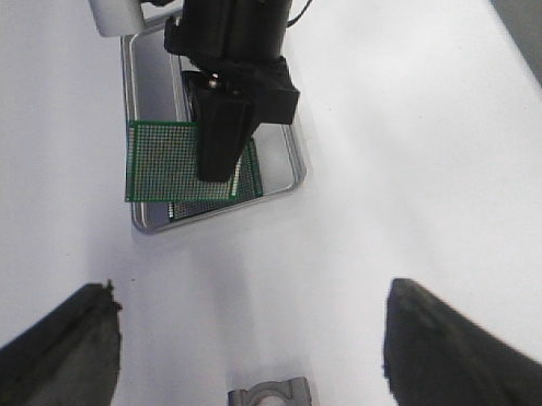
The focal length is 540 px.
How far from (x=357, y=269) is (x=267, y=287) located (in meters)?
0.065

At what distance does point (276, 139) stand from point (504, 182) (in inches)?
6.72

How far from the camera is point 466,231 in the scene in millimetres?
381

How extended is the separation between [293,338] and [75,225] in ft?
0.680

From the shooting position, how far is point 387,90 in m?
0.442

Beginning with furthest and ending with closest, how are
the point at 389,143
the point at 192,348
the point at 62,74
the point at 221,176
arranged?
the point at 62,74 > the point at 389,143 > the point at 192,348 > the point at 221,176

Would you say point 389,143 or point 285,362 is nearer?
point 285,362

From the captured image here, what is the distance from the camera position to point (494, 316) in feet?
1.159

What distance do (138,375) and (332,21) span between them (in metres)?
0.338

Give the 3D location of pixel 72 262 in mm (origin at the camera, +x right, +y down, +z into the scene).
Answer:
(-160, 48, 431)

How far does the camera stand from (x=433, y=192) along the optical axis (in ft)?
1.306

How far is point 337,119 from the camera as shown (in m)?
0.441

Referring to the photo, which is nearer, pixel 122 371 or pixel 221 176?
pixel 221 176

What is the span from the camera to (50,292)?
1.382 feet

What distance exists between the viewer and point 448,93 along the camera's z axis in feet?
1.406

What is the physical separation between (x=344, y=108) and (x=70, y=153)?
24.5cm

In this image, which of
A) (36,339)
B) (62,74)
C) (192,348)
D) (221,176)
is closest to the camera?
(36,339)

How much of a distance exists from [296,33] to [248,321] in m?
0.263

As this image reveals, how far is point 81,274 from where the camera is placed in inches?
16.72

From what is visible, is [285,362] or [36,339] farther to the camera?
[285,362]

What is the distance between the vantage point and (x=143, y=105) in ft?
1.595

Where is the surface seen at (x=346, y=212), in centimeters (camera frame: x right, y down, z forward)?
(5.6, 0.7, 40.6)

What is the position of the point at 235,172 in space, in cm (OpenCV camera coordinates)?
(-2.4, -2.1, 36.0)
